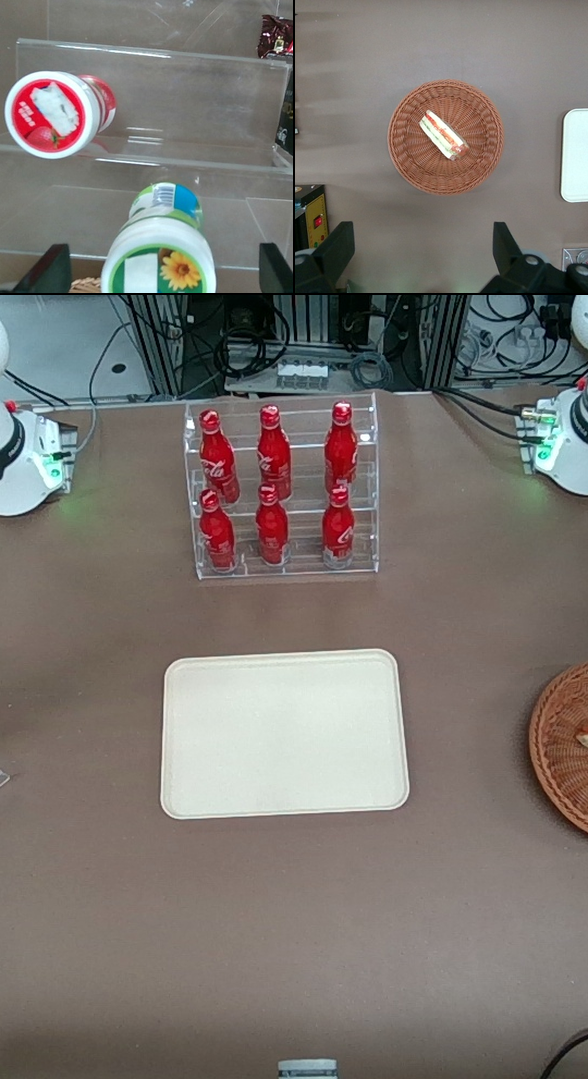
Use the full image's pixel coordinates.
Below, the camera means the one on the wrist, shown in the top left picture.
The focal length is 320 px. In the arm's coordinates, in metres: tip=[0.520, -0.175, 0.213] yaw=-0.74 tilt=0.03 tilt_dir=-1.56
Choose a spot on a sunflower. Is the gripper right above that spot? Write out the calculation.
Sunflower: at (159, 279)
Where the gripper would land: (165, 248)
Offset right in the picture ≈ -0.003 m
Offset up in the picture ≈ -0.013 m
Picture right, in the arm's axes = (cos(yaw), sin(yaw)) = (cos(-0.74), sin(-0.74)) = (0.738, -0.674)
Picture up, in the arm's axes = (-sin(yaw), cos(yaw)) = (0.674, 0.738)
Move = offset right * picture right + offset up * picture up = -0.003 * (0.738, -0.674) + (-0.013) * (0.674, 0.738) = (-0.011, -0.008) m
New position = tip + move = (0.520, -0.175) + (-0.011, -0.008) = (0.509, -0.183) m
Distance to move = sqrt((-0.011)^2 + (-0.008)^2) = 0.014 m
Lined up (within 0.02 m)? 0.014 < 0.02, so yes
